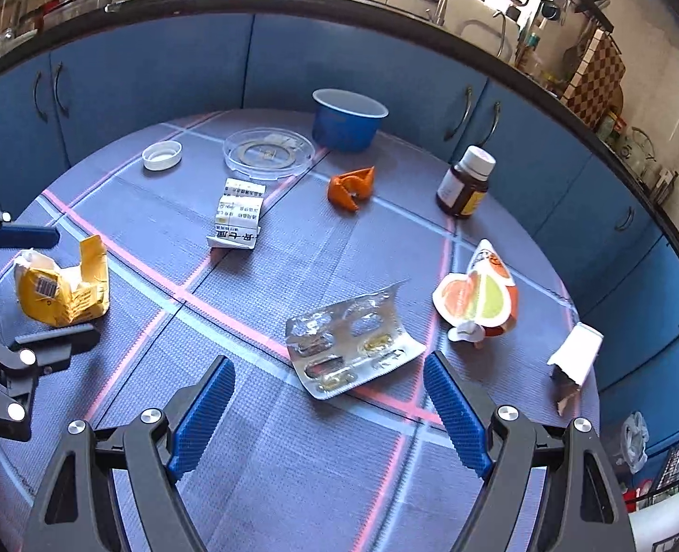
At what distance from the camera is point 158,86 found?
0.301 m

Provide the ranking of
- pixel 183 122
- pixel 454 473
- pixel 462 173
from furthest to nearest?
pixel 183 122 > pixel 462 173 > pixel 454 473

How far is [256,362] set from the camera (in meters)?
0.140

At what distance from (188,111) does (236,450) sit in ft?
1.481

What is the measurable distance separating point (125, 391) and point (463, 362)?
7.87 inches

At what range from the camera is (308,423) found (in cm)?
12.8

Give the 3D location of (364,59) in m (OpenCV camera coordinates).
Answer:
(0.038, -0.310, 0.328)

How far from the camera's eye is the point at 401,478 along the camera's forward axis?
118 millimetres

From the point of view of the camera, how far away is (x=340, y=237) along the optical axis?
0.212 m

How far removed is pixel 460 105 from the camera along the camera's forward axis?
1.274 ft

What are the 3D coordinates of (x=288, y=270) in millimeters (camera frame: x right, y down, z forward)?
(-33, -4, 182)

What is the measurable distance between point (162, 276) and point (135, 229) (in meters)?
0.053

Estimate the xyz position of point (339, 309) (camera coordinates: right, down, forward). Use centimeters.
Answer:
(0.0, 1.7, 14.8)

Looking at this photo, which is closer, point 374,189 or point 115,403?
point 115,403

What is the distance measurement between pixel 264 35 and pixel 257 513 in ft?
1.576

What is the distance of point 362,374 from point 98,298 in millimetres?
150

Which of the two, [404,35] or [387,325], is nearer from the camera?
[387,325]

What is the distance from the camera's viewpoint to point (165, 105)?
329mm

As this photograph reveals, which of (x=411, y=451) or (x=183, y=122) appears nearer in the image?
(x=411, y=451)

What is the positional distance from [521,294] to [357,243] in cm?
16.2

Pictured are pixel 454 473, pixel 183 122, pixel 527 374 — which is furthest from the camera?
pixel 183 122

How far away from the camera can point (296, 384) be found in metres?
0.139

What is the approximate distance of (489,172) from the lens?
23.4 cm
